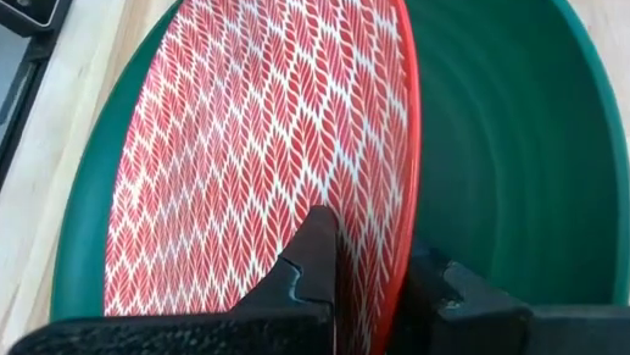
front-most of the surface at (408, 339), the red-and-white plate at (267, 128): The surface at (408, 339).
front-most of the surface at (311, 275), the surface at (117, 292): The surface at (311, 275).
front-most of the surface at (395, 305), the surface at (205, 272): The surface at (395, 305).
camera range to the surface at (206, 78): 16.2 cm.
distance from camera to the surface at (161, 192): 17.4 cm.
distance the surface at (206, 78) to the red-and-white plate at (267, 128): 4.6 cm.
